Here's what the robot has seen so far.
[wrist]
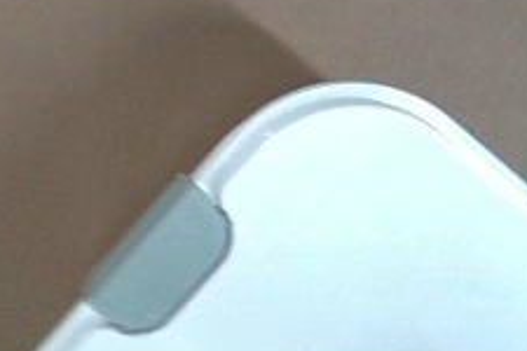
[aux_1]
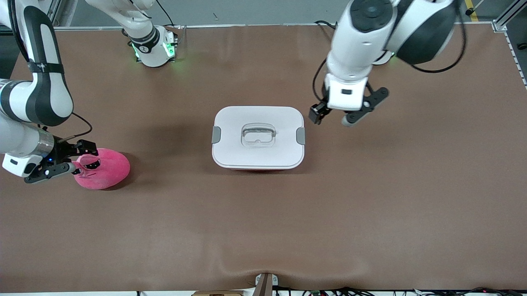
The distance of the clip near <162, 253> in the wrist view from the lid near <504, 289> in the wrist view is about 5.5in.
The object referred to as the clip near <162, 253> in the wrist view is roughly 2.5in long.
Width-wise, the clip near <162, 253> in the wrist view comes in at 1.3in.
